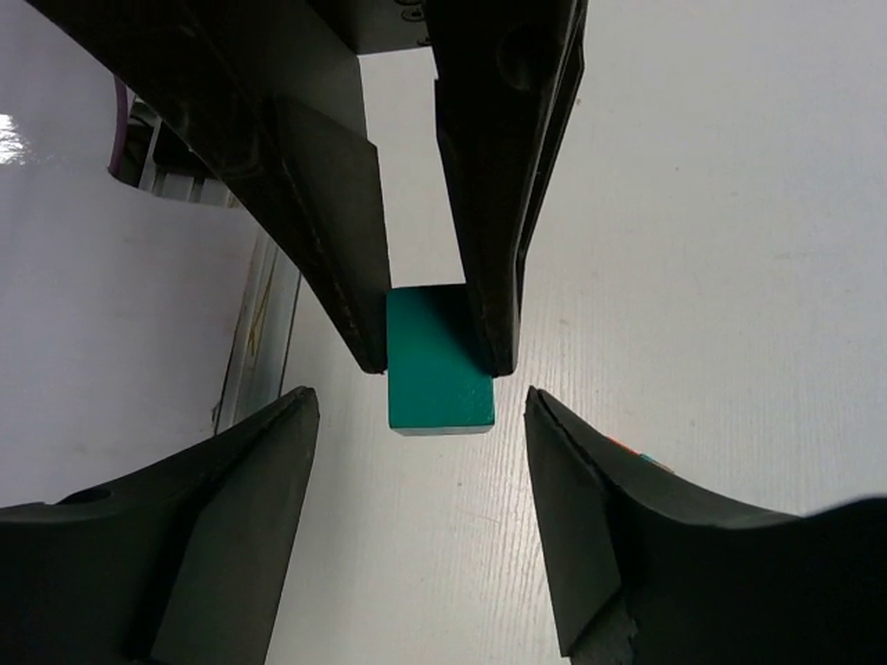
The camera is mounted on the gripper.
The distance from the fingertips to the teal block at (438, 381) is 1.8cm.
